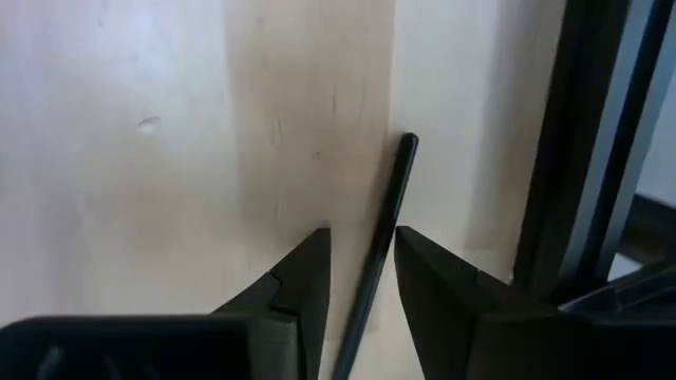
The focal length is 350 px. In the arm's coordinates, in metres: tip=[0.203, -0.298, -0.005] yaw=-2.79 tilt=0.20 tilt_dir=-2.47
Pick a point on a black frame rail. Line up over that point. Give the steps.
Black frame rail: pixel (576, 158)
Where the gripper would land: (369, 247)
Gap right in the picture ≈ 0.059 m
Gap up in the picture ≈ 0.028 m
Picture right, in the arm's axes = (cos(yaw), sin(yaw)) = (cos(-2.79), sin(-2.79)) = (-0.939, -0.344)
Picture up, in the arm's axes = (-sin(yaw), cos(yaw)) = (0.344, -0.939)
Move = gap right × picture right + gap up × picture up = 0.059 × (-0.939, -0.344) + 0.028 × (0.344, -0.939) = (-0.046, -0.047) m
Goal = tip + move = (0.203, -0.298) + (-0.046, -0.047) = (0.157, -0.345) m
Distance to move = √((-0.046)² + (-0.047)²) = 0.066 m
Lined up to begin with (within 0.02 m)? 0.066 ≥ 0.02, so no
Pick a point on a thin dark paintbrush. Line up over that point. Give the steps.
Thin dark paintbrush: pixel (390, 206)
Where the gripper would land: (369, 247)
Gap right in the picture ≈ 0.005 m
Gap up in the picture ≈ 0.014 m
Picture right, in the arm's axes = (cos(yaw), sin(yaw)) = (cos(-2.79), sin(-2.79)) = (-0.939, -0.344)
Picture up, in the arm's axes = (-sin(yaw), cos(yaw)) = (0.344, -0.939)
Move = gap right × picture right + gap up × picture up = 0.005 × (-0.939, -0.344) + 0.014 × (0.344, -0.939) = (0.000, -0.015) m
Goal = tip + move = (0.203, -0.298) + (0.000, -0.015) = (0.203, -0.313) m
Distance to move = √(0.000² + (-0.015)²) = 0.015 m
Lined up to begin with (within 0.02 m)? 0.015 < 0.02, so yes
